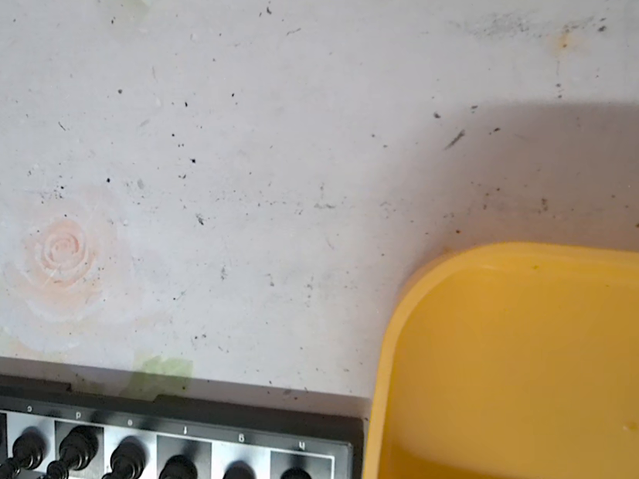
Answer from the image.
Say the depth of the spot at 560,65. 274 mm.
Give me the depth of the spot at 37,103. 274 mm.
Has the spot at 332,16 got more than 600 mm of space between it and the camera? Nope.
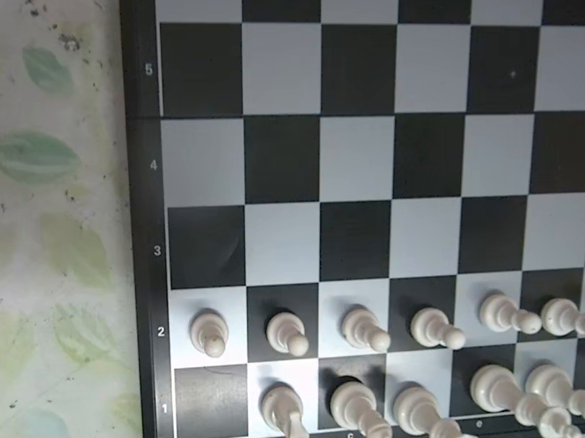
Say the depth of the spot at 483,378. 231 mm.
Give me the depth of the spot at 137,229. 190 mm.
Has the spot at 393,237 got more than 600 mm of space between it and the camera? Nope.
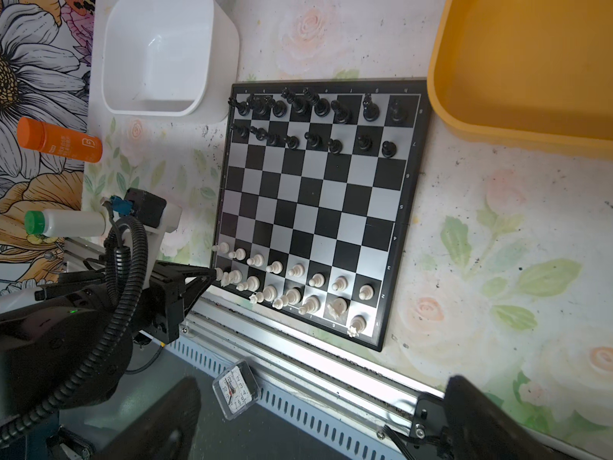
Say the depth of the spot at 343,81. 315 mm.
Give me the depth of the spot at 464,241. 264 mm.
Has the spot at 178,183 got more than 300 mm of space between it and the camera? Yep.
